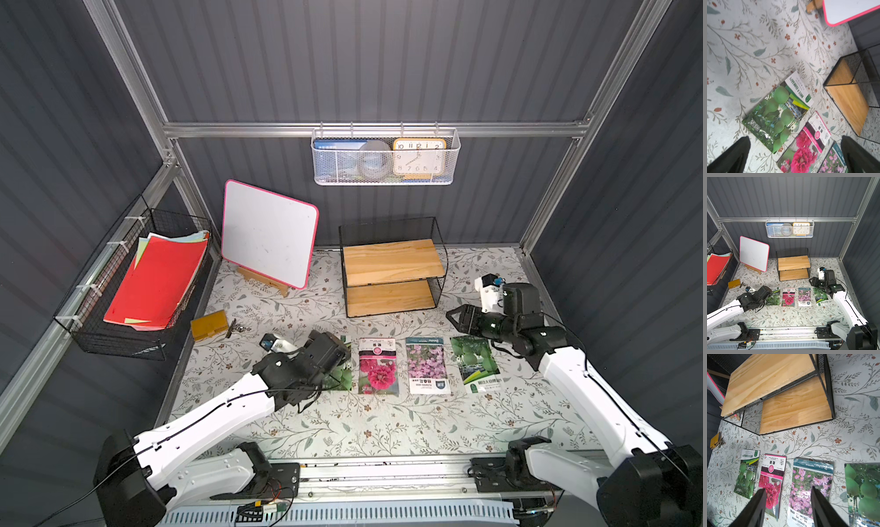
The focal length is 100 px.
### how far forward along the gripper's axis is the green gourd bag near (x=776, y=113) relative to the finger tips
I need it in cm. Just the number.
12.5

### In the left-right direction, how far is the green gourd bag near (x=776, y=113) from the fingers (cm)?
4.5 left

